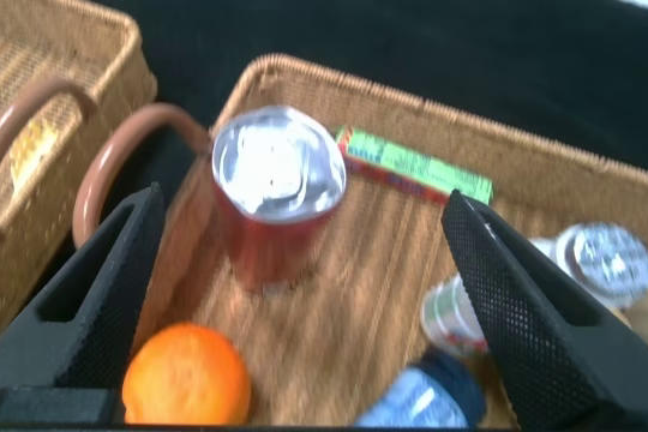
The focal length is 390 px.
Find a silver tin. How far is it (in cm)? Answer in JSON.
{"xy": [279, 162], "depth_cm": 15.9}
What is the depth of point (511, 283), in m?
0.090
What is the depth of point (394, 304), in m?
0.291
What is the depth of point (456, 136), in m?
0.297
